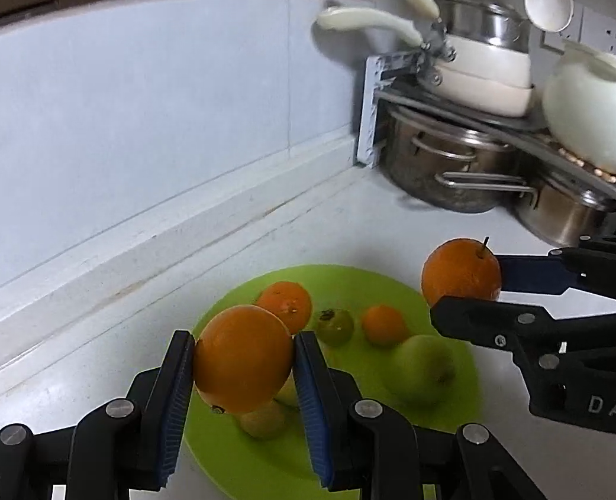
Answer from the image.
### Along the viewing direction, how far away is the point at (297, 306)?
10.5 inches.

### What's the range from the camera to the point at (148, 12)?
8.6 inches.

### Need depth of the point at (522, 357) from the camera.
4.2 inches.

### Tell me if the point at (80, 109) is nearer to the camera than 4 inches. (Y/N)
N.

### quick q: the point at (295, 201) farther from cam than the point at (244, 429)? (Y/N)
Y.

